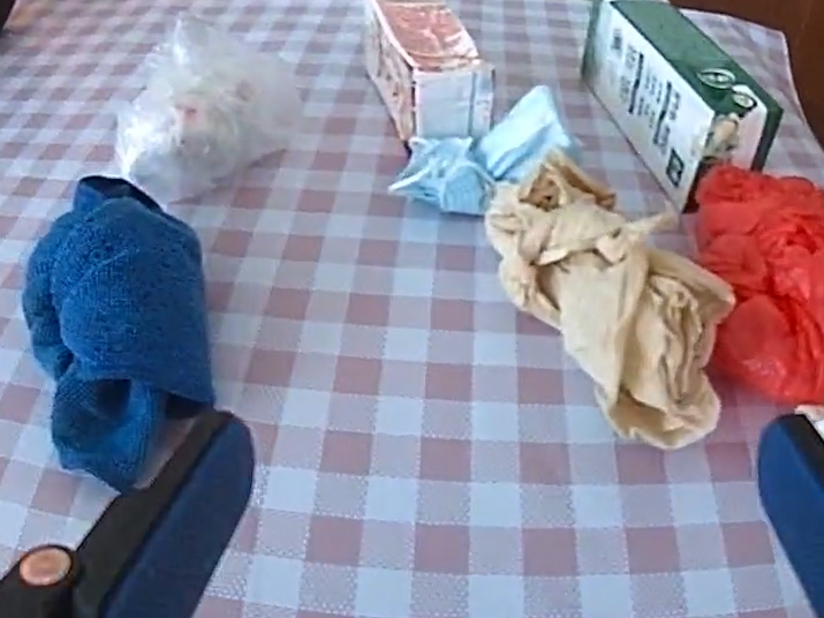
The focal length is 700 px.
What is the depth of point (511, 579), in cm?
16.9
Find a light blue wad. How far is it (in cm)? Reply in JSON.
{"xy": [484, 160], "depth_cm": 27.0}
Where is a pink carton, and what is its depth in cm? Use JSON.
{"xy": [426, 62], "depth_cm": 28.1}
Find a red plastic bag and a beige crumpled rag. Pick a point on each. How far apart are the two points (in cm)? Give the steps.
Red plastic bag: pixel (801, 299), depth ≈ 20.1 cm
Beige crumpled rag: pixel (611, 287), depth ≈ 20.2 cm
Gap across the image ≈ 6.1 cm
Depth gap = 20.2 - 20.1 = 0.1 cm
Straight-line distance = sqrt(gap across the image^2 + depth gap^2) = sqrt(6.1^2 + 0.1^2) = 6.1 cm
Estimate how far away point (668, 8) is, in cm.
33.9
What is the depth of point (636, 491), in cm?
19.2
